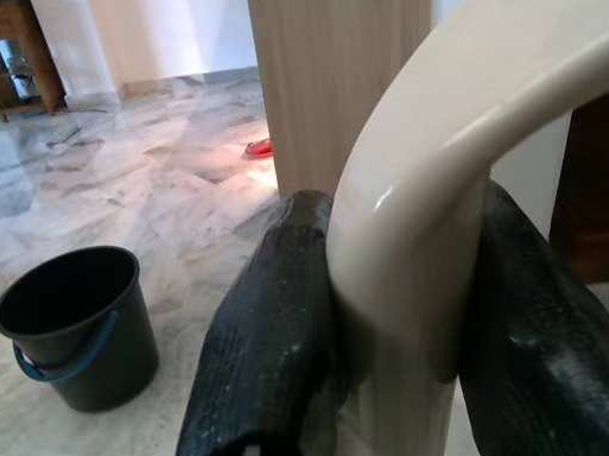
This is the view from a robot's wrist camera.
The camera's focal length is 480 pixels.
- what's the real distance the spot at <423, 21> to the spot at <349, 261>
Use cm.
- 125.9 cm
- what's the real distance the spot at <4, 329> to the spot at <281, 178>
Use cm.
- 77.7 cm
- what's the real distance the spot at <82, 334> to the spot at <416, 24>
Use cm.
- 103.2 cm
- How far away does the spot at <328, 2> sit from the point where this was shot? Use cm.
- 114.0 cm
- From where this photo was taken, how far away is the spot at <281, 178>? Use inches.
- 56.7 in
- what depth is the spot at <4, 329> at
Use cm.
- 100.7 cm
